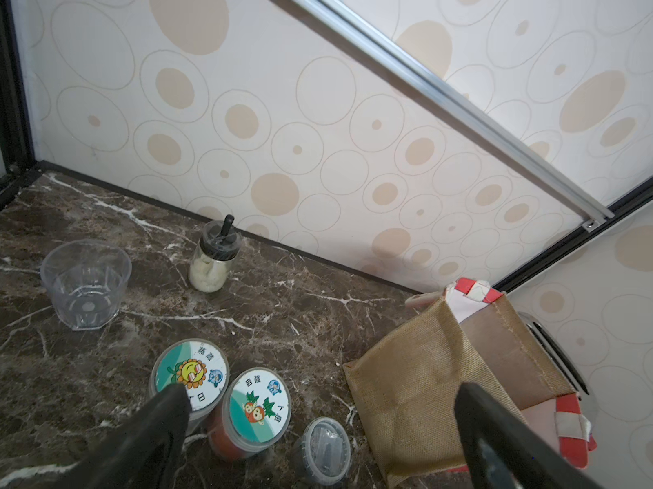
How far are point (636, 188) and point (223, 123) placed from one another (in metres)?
0.95

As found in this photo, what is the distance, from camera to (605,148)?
1.941 feet

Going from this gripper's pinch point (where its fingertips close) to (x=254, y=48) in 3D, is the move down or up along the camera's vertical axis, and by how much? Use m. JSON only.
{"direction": "up", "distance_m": 0.335}

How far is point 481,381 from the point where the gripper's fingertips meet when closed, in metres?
0.34

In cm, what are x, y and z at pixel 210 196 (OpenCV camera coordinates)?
(-25.1, -9.7, 58.5)

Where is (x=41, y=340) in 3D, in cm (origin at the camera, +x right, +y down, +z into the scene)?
(-34.7, 11.0, 32.6)

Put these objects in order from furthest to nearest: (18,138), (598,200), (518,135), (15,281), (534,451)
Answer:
(598,200)
(518,135)
(18,138)
(15,281)
(534,451)

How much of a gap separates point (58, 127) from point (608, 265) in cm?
121.6

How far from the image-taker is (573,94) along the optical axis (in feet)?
1.67

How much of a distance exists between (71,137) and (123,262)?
297 mm

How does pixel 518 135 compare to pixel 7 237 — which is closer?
pixel 7 237

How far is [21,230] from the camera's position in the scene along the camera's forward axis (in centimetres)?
38.8

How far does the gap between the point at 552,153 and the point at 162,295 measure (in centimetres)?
80.3

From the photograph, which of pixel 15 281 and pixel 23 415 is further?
pixel 15 281

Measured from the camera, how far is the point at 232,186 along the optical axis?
1.899ft

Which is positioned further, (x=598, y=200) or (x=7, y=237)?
(x=598, y=200)

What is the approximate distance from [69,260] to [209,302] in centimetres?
19.6

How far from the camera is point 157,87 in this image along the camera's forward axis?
441 mm

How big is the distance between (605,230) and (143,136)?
108.3 cm

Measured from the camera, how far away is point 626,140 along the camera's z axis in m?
0.58

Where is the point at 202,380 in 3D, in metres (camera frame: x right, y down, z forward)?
(-0.143, 0.147, 0.313)

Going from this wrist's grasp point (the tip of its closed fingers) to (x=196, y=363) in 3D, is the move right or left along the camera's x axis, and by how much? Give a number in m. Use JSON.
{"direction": "left", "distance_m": 0.152}

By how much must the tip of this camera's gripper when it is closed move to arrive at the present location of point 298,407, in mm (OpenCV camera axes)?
(-43, 195, 345)

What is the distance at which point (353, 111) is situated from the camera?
50.2 cm

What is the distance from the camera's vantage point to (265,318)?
1.668 ft

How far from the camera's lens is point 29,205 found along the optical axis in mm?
414

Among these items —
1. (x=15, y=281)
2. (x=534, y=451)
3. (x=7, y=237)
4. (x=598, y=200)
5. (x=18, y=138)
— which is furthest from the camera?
(x=598, y=200)
